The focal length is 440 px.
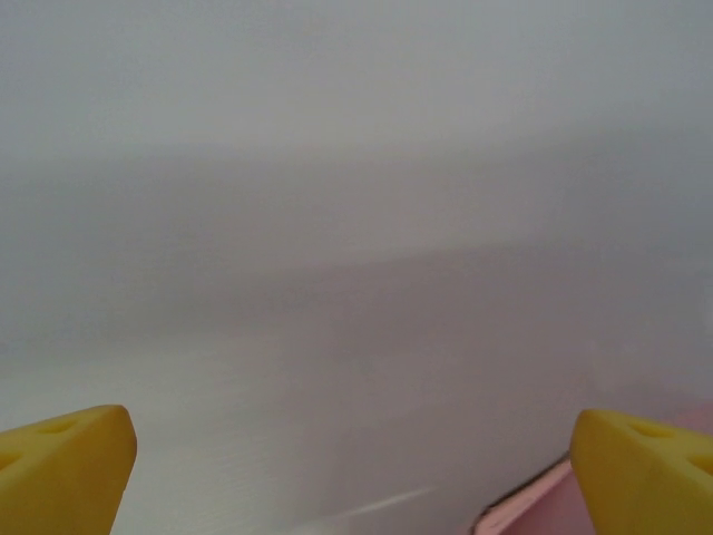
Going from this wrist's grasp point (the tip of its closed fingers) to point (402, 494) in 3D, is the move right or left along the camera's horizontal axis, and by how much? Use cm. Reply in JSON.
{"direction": "right", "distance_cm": 2.4}

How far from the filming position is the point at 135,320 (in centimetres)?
20.7

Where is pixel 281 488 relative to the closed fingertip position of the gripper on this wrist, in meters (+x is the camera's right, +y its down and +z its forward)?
(-0.036, 0.070, 0.113)

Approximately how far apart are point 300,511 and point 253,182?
170 millimetres

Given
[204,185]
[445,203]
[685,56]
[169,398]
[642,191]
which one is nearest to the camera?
[169,398]

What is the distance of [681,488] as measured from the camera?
0.065 metres

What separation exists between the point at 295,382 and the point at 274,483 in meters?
0.047

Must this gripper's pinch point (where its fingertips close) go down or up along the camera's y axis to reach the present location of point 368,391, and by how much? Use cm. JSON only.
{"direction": "down", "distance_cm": 3.1}

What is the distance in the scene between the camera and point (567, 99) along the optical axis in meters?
0.337

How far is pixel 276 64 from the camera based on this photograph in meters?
0.268

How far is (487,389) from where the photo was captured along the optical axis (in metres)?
0.251

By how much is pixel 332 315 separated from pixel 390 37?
200 millimetres

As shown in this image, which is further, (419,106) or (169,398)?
(419,106)

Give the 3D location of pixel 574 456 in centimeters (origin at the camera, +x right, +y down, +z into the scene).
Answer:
(4.7, 4.0, 9.2)

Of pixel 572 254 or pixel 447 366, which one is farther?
pixel 572 254

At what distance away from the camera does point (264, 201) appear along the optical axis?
9.52 inches

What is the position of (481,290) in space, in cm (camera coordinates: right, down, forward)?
(7.9, 1.4, 26.8)

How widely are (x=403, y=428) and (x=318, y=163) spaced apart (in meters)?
0.156

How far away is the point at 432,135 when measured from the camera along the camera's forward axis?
288mm

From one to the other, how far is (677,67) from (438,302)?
0.343m

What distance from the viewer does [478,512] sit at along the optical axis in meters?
0.230

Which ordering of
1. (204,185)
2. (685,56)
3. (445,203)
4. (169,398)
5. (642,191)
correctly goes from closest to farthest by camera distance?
(169,398)
(204,185)
(445,203)
(642,191)
(685,56)

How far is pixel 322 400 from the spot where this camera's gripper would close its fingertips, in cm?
13.5

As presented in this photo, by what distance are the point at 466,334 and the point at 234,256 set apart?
0.139 m

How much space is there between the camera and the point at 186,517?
7.56 inches

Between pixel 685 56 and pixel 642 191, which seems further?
pixel 685 56

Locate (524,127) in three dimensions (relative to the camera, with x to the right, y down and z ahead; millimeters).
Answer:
(124, -101, 315)
